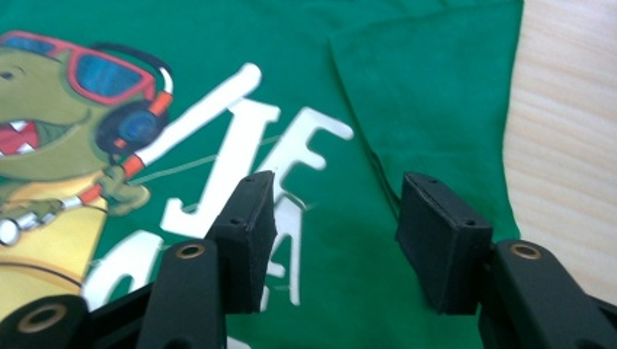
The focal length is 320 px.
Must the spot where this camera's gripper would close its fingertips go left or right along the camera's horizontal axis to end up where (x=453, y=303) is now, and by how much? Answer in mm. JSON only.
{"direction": "right", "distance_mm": 26}

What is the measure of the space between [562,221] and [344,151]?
100 millimetres

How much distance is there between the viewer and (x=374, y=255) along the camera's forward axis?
0.13 meters

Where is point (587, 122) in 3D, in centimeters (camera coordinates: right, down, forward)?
(14.3, -2.6, 16.1)

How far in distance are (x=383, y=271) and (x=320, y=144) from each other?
0.201 feet

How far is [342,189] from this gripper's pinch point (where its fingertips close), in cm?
2.7

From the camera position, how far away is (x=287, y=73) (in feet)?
0.53

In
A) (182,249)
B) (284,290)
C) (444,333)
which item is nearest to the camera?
(182,249)

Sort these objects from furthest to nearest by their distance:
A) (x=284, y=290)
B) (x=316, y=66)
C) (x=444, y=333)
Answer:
(x=316, y=66)
(x=284, y=290)
(x=444, y=333)

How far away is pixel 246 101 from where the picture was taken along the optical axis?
0.506ft

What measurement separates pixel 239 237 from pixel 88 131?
0.385 feet

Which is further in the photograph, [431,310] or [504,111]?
[504,111]

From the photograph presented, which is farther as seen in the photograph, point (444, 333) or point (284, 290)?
point (284, 290)

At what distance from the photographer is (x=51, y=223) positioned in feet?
0.41

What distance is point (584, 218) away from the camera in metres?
0.14

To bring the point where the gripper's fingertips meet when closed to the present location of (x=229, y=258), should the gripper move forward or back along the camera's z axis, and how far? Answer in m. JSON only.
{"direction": "back", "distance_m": 0.040}

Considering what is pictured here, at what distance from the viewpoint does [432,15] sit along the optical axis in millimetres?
186

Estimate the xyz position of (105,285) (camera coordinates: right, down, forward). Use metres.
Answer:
(-0.076, 0.042, 0.118)

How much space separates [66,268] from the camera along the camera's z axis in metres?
0.12

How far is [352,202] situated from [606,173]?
0.12 meters

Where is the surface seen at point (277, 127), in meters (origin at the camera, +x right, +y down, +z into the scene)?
(-0.014, -0.022, 0.149)

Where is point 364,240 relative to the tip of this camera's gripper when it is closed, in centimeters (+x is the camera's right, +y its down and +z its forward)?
(1.4, 2.1, 1.7)

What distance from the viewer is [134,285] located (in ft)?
0.39

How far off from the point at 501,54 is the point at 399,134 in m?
0.09

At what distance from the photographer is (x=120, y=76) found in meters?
0.16

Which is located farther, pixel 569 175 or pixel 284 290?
pixel 569 175

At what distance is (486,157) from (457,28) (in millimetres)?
85
